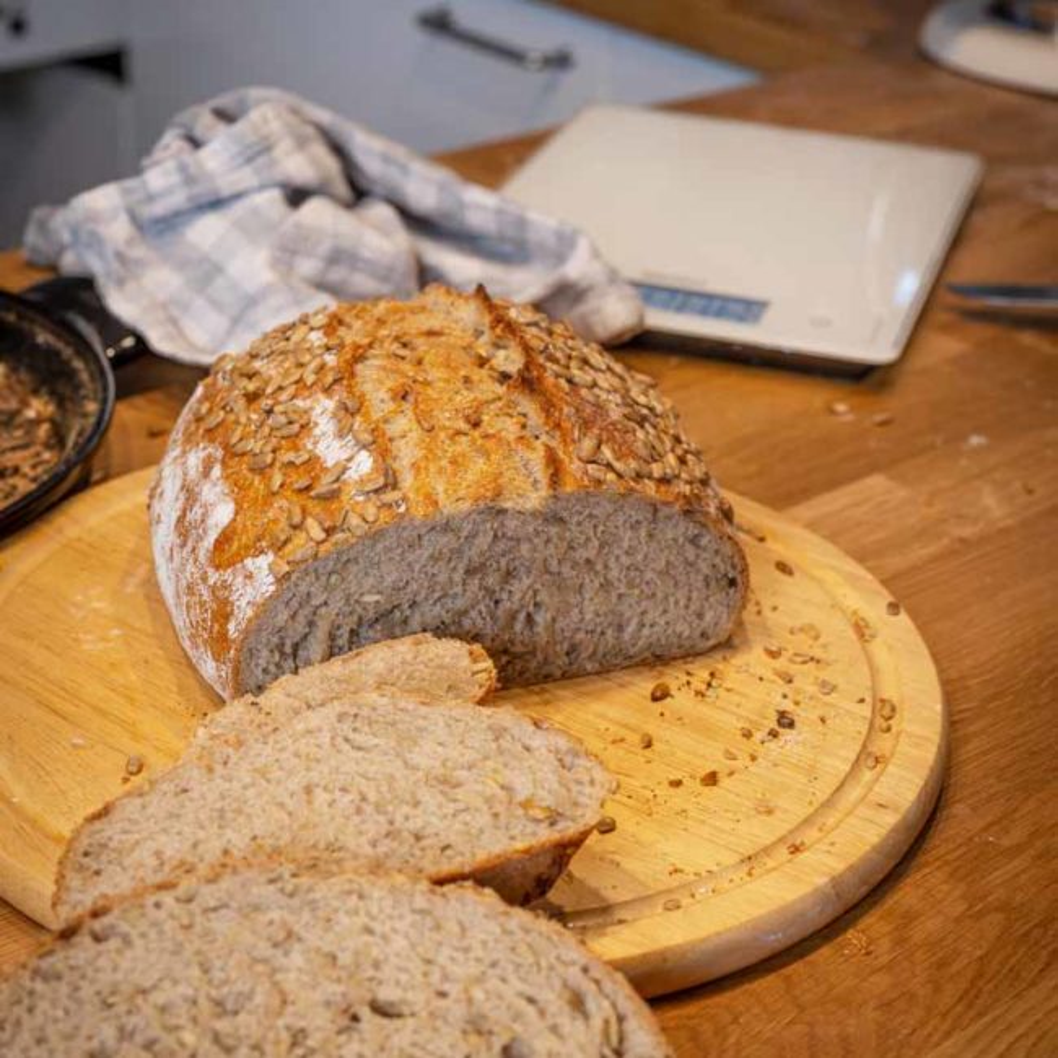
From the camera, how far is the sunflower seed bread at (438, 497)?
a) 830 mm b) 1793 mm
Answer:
a
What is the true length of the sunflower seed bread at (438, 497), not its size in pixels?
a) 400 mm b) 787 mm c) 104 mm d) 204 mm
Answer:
d
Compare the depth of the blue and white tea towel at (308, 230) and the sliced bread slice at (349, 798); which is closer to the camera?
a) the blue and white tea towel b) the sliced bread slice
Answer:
b
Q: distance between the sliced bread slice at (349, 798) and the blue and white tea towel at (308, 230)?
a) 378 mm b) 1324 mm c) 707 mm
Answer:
a
